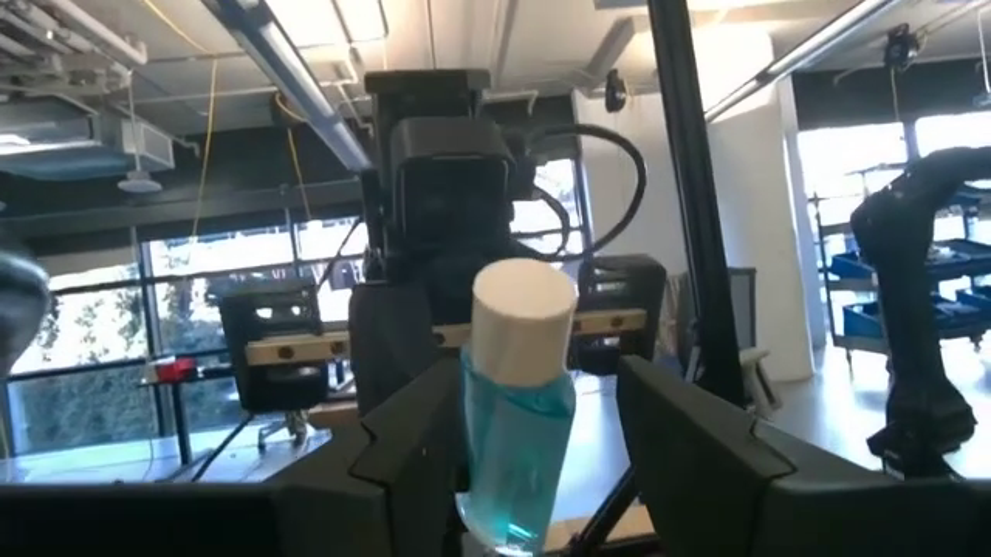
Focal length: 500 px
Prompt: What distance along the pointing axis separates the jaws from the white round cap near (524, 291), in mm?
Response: The white round cap near (524, 291): 7 mm.

